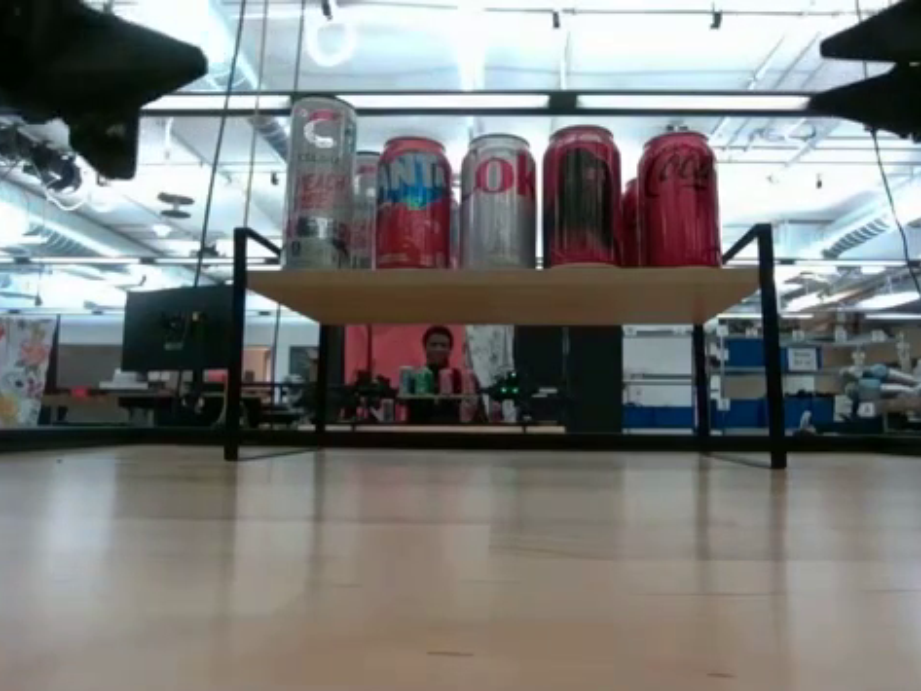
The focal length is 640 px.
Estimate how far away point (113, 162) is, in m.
0.412
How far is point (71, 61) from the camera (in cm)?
32.7
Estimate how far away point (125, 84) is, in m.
0.361
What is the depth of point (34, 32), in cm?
31.2
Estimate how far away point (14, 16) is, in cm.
31.3
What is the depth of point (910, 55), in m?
0.393
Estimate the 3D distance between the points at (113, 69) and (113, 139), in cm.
11.4
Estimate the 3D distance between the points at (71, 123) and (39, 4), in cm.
7.7
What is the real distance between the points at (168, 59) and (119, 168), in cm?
10.9
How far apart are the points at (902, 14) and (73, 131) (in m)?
0.527
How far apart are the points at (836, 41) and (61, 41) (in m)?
0.463
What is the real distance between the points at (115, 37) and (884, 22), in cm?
45.6
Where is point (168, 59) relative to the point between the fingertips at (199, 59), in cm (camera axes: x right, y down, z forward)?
-1.1, 0.6, -1.3
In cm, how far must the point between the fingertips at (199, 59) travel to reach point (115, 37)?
4.1
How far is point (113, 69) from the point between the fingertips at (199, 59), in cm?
4.5
